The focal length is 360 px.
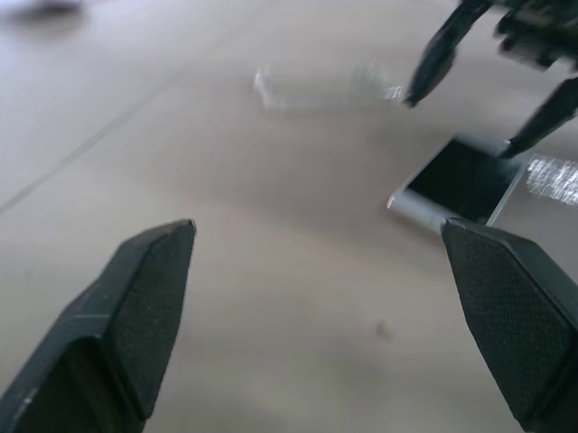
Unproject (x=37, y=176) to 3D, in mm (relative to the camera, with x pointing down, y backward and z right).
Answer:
(-27, -225, -161)

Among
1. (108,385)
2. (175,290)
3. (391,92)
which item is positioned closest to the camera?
(108,385)

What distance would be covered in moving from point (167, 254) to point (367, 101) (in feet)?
0.830

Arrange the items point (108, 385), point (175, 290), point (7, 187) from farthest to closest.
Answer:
point (7, 187), point (175, 290), point (108, 385)

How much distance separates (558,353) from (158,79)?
1.094ft

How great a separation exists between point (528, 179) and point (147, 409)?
25.8cm

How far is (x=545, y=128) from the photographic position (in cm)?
20.9

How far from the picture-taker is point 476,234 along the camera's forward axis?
3.27 inches

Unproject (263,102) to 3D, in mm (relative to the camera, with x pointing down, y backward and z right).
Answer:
(-93, -287, -21)

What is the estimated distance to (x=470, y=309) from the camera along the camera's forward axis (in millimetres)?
85

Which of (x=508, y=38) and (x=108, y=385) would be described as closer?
(x=108, y=385)

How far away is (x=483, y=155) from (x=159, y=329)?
9.69 inches

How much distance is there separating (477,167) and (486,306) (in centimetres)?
18.7

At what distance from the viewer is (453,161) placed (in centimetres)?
24.2

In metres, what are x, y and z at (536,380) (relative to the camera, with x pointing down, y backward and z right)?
(0.029, -0.063, 0.045)

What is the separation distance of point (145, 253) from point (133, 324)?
14 millimetres

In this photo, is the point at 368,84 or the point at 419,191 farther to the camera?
the point at 368,84

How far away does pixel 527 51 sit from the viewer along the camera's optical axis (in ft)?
0.731

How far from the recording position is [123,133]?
0.855ft

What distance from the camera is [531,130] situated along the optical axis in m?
0.214

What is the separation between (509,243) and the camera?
0.239 ft

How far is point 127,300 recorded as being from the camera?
6.1cm

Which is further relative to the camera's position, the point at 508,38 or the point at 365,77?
the point at 365,77
